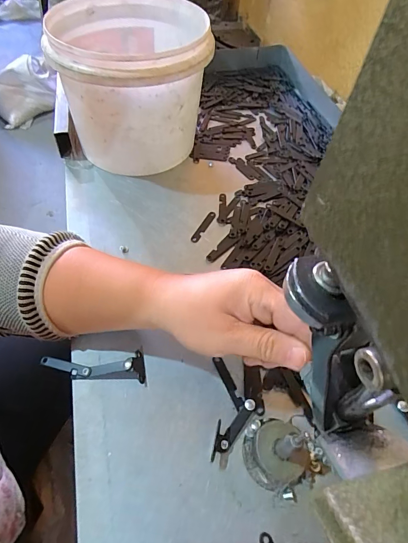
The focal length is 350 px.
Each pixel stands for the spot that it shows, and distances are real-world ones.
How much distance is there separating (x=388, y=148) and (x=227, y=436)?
26.9 centimetres

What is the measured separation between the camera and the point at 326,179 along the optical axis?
0.284 ft

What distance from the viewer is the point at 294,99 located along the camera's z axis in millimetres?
560

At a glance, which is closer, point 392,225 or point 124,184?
point 392,225

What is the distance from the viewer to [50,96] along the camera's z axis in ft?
5.666

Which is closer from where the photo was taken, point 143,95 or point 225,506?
point 225,506

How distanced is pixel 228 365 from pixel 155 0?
0.444m

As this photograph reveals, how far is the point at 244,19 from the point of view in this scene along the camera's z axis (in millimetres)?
2367

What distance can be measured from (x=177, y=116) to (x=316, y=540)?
0.409m

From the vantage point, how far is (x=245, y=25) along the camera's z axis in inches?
94.52

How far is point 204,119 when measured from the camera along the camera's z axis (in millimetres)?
540

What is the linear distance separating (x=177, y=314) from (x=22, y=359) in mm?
393

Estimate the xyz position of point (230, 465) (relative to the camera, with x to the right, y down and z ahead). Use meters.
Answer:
(0.019, 0.147, 0.278)

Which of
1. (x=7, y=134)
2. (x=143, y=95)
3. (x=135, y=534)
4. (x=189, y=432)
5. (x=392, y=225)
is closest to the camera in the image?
(x=392, y=225)

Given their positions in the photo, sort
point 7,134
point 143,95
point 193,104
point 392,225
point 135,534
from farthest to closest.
point 7,134
point 193,104
point 143,95
point 135,534
point 392,225

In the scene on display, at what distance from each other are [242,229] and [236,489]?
0.812ft

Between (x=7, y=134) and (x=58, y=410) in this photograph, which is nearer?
(x=58, y=410)

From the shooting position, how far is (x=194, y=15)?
16.54 inches

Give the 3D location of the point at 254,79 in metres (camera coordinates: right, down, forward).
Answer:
(0.089, -0.338, 0.601)

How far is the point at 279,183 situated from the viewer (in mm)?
456

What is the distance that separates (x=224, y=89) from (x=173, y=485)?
566 millimetres

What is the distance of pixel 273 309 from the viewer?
231mm

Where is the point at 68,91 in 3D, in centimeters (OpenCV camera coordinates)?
(-15.3, -20.4, 37.8)
